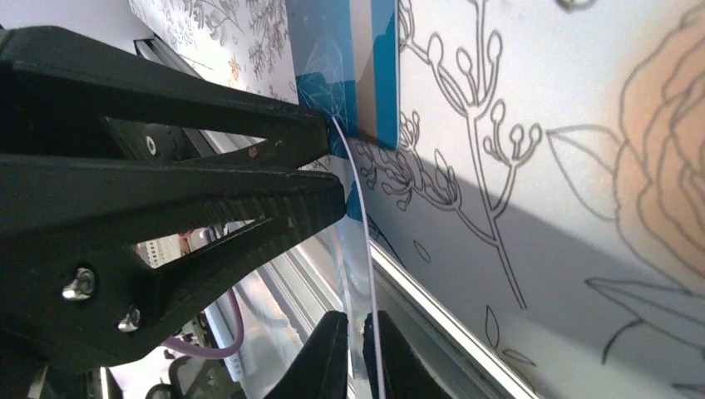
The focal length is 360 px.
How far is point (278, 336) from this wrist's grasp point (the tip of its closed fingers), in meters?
0.18

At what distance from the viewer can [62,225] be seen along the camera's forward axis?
0.205 feet

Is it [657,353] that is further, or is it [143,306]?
[143,306]

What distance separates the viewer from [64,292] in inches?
3.15

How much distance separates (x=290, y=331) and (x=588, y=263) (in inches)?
7.59

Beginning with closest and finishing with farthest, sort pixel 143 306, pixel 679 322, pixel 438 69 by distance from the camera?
pixel 679 322
pixel 438 69
pixel 143 306

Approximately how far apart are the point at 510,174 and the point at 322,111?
0.216ft

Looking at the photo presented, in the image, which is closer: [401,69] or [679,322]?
[679,322]

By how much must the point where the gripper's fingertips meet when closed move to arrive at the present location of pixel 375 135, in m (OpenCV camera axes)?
(0.004, -0.052, 0.000)

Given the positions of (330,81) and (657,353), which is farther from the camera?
(330,81)

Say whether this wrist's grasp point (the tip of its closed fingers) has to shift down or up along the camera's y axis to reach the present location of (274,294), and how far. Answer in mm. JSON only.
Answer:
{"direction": "down", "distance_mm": 25}

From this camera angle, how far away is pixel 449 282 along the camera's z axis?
87 millimetres

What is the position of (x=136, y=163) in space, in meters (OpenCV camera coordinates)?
(-0.046, -0.008, 0.074)

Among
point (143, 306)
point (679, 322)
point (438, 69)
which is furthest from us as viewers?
point (143, 306)

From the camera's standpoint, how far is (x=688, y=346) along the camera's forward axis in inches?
1.91

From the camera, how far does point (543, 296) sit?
0.07m

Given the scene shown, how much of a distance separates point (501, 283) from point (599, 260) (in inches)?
0.83

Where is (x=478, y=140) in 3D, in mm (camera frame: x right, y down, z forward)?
(24, -12, 68)

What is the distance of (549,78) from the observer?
5.4 centimetres

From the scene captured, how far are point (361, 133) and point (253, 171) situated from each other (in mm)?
33

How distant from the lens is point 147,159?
0.11 meters

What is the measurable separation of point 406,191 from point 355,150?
0.02 meters

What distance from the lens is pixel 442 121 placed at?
7.4 cm

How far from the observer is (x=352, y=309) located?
13.0 cm

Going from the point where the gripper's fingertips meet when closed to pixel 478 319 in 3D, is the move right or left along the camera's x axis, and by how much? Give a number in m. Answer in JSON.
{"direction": "right", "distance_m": 0.027}

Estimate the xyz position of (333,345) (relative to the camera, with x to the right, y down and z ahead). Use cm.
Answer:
(-0.4, 2.9, 7.2)

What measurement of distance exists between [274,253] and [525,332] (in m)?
0.07
